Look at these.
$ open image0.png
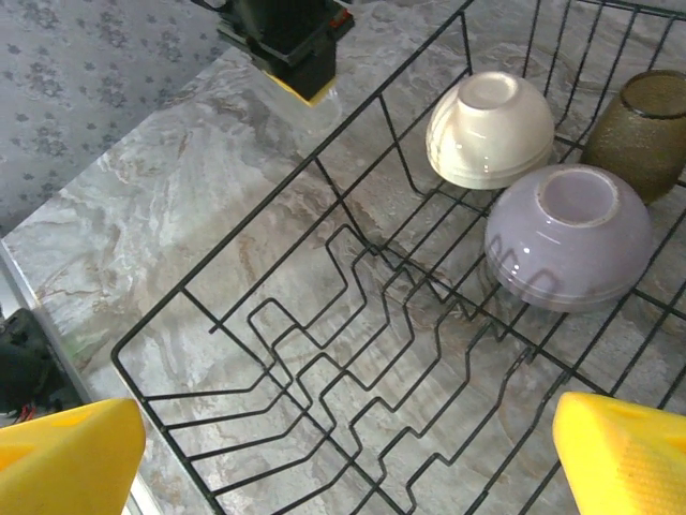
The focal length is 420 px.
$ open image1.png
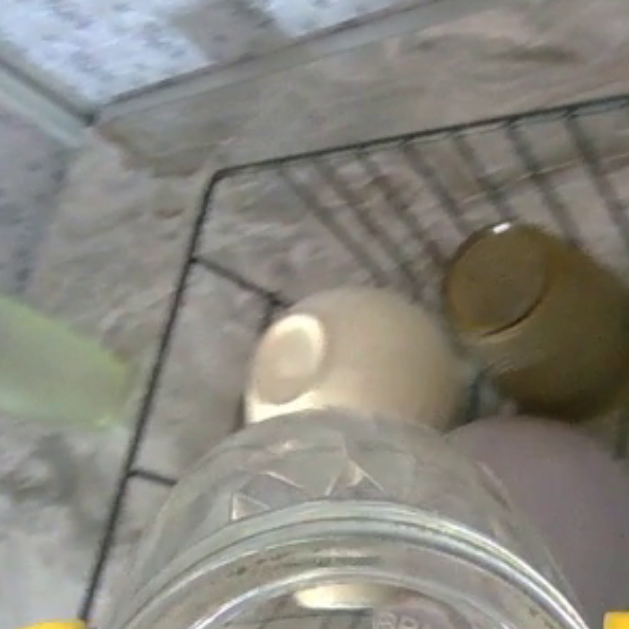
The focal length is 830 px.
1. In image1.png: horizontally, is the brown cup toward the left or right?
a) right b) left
a
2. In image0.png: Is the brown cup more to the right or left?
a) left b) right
b
